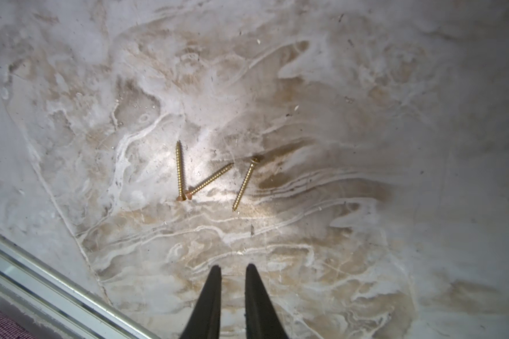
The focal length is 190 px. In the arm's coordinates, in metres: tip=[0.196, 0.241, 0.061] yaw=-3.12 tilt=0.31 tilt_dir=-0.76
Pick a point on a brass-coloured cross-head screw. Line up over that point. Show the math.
Brass-coloured cross-head screw: pixel (178, 144)
Spot straight below the gripper: (246, 222)
Error right in the image ≈ -0.046 m
Error up in the image ≈ 0.051 m
Image right, in the arm's axes = (cos(yaw), sin(yaw)) = (cos(-3.12), sin(-3.12)) = (-1.000, -0.022)
Image up, in the arm's axes = (-sin(yaw), cos(yaw)) = (0.022, -1.000)
Move = error right * image right + error up * image up = -0.046 * (-1.000, -0.022) + 0.051 * (0.022, -1.000) = (0.047, -0.050) m
New position = tip + move = (0.196, 0.241) + (0.047, -0.050) = (0.243, 0.191) m
Distance to move = sqrt(0.047^2 + (-0.050)^2) = 0.069 m
Lined up before moving (within 0.02 m)? 0.069 >= 0.02, so no
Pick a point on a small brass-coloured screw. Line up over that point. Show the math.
Small brass-coloured screw: pixel (190, 192)
Spot straight below the gripper: (246, 222)
Error right in the image ≈ -0.039 m
Error up in the image ≈ 0.020 m
Image right, in the arm's axes = (cos(yaw), sin(yaw)) = (cos(-3.12), sin(-3.12)) = (-1.000, -0.022)
Image up, in the arm's axes = (-sin(yaw), cos(yaw)) = (0.022, -1.000)
Move = error right * image right + error up * image up = -0.039 * (-1.000, -0.022) + 0.020 * (0.022, -1.000) = (0.039, -0.019) m
New position = tip + move = (0.196, 0.241) + (0.039, -0.019) = (0.235, 0.222) m
Distance to move = sqrt(0.039^2 + (-0.019)^2) = 0.043 m
Lined up before moving (within 0.02 m)? 0.043 >= 0.02, so no
